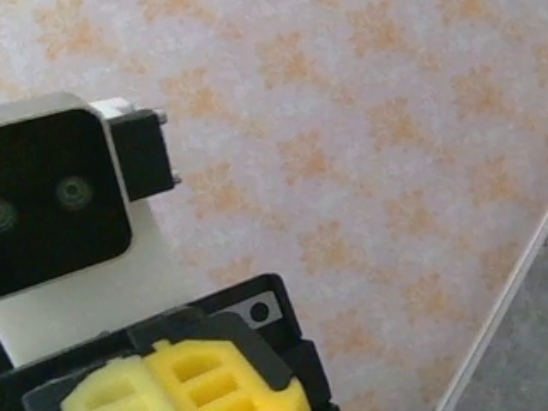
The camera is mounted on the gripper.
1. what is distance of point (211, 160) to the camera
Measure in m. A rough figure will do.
0.66 meters
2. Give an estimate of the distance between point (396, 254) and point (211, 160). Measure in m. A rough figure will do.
0.21 meters
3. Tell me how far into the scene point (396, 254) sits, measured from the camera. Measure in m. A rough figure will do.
0.69 meters
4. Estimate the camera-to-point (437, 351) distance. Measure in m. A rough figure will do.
0.71 meters
